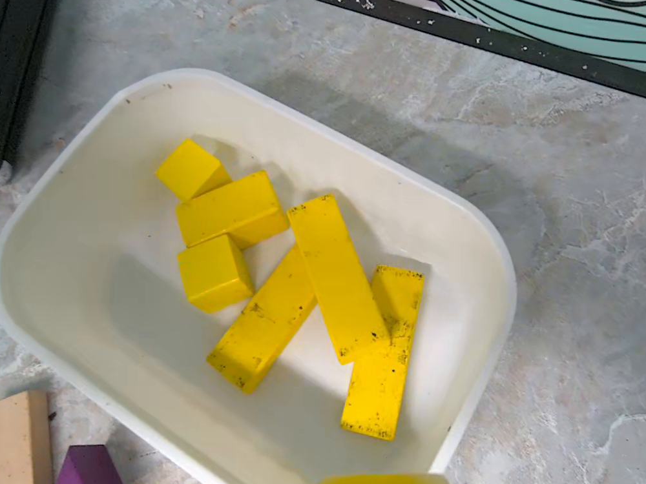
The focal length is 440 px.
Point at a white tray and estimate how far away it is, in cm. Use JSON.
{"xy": [88, 297], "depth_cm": 26.4}
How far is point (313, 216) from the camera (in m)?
0.256
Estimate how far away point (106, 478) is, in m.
0.234
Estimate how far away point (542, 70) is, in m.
0.325
